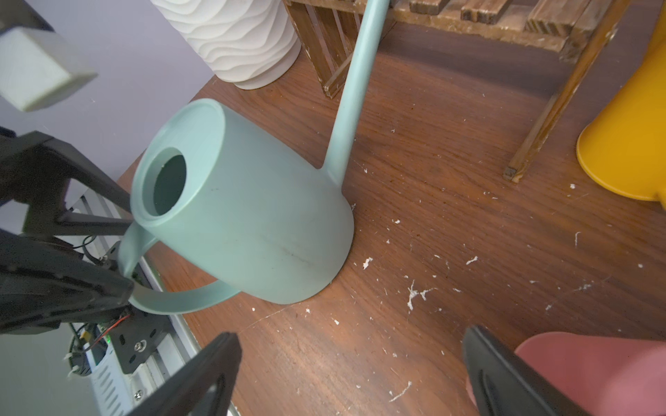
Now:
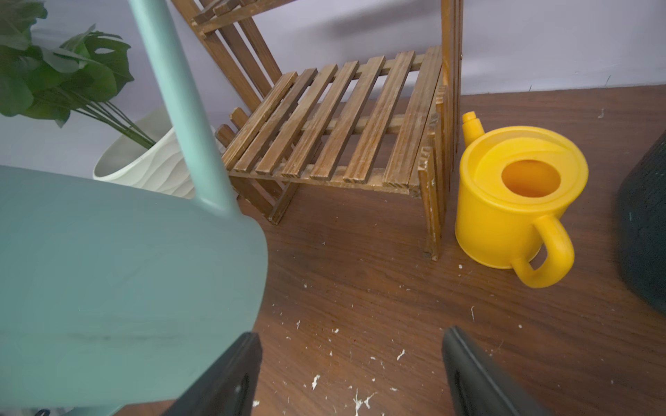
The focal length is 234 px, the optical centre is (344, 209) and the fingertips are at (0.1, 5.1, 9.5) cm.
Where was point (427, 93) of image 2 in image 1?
out of view
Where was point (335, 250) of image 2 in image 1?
[407, 140]
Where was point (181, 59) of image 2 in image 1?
out of view
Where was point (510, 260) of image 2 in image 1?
[658, 189]
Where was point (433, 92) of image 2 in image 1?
out of view
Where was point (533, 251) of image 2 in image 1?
out of view
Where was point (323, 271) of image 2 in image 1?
[388, 160]
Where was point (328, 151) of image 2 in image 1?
out of view
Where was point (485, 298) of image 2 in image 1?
[599, 227]
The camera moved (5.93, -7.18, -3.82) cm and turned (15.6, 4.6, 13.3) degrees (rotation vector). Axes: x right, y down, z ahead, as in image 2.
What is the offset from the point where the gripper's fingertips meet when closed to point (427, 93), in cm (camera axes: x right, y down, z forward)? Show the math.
Same point in image 1: out of view, so can't triangulate
Depth ≈ 24.9 cm
Right of the camera ≈ 8.9 cm
Down from the camera ≈ -11.5 cm
Offset = (right, down, depth) - fingertips = (8.9, -11.5, 24.9) - (0.1, 5.1, 9.5) = (8.8, -16.6, 15.4) cm
Is that point where the fingertips would close? no
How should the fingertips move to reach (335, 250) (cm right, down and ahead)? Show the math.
Same point in image 1: (407, 140)
Lens distortion: small, but non-square pixels can throw off triangulation
Depth ≈ 36.2 cm
Right of the camera ≈ -1.3 cm
Down from the camera ≈ 5.9 cm
Offset = (right, down, depth) - fingertips = (-1.3, 5.9, 36.2) - (0.1, 5.1, 9.5) = (-1.4, 0.8, 26.7) cm
Is that point where the fingertips would close? no
